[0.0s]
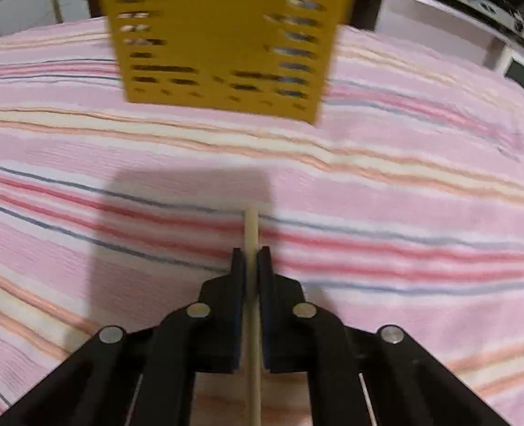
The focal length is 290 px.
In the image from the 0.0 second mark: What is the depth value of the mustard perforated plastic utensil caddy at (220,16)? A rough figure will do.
around 132 millimeters
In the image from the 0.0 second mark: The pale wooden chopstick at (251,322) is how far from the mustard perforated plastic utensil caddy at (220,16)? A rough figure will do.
around 158 millimeters
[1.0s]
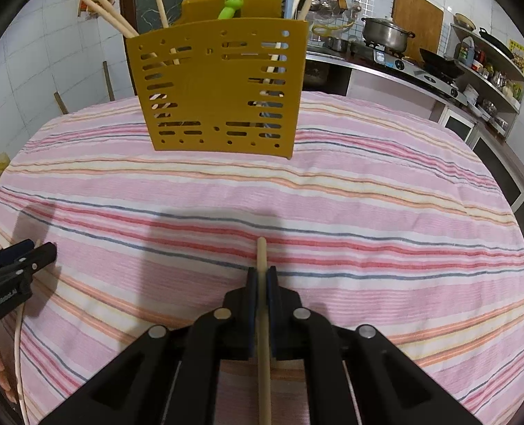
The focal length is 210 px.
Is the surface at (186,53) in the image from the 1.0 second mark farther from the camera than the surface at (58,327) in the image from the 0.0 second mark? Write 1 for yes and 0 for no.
1
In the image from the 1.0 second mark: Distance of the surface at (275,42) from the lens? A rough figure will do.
around 119 millimeters
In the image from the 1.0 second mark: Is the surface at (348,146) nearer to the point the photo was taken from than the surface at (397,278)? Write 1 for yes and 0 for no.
0
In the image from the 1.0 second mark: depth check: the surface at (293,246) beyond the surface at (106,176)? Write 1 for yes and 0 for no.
0
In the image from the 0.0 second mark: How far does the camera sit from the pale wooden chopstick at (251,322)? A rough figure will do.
around 113 millimeters
